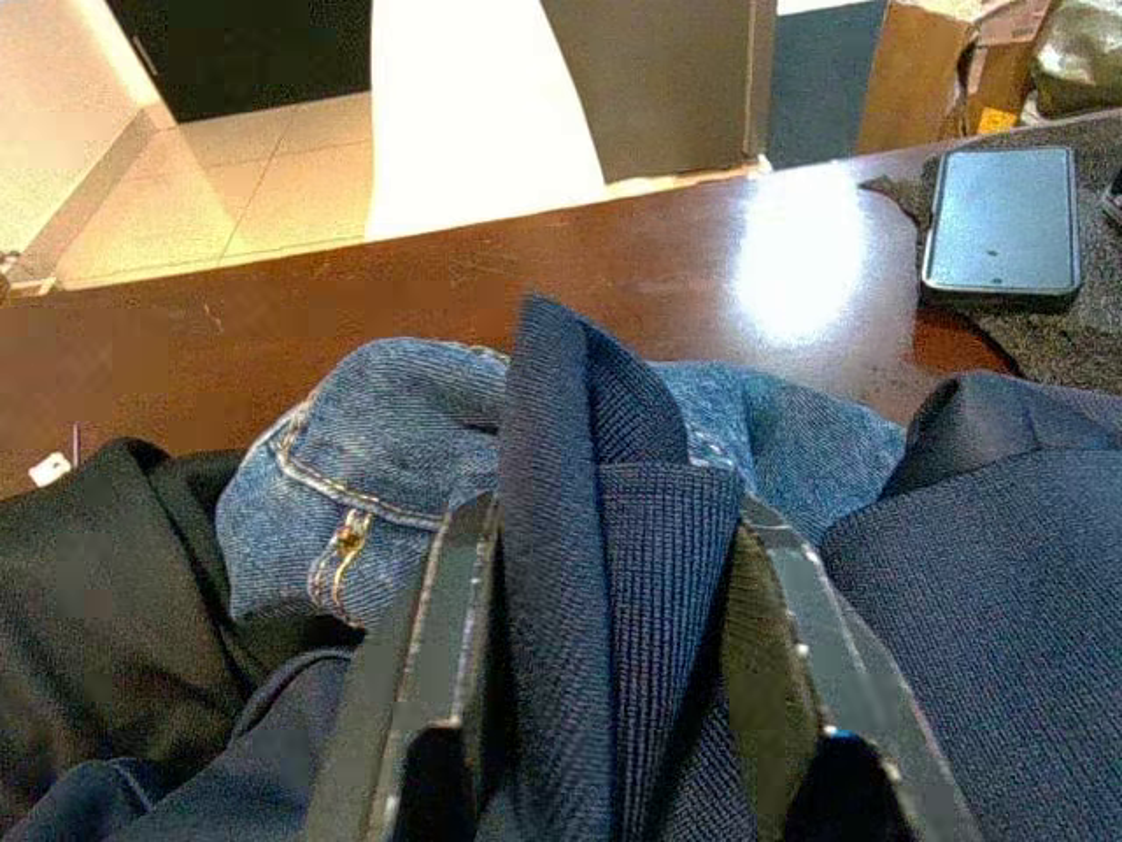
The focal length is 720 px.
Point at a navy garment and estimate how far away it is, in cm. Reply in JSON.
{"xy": [617, 527], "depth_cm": 8.6}
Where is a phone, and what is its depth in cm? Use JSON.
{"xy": [1003, 237], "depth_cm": 41.4}
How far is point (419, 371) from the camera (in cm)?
14.2
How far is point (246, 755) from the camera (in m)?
0.142
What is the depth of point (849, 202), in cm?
48.9
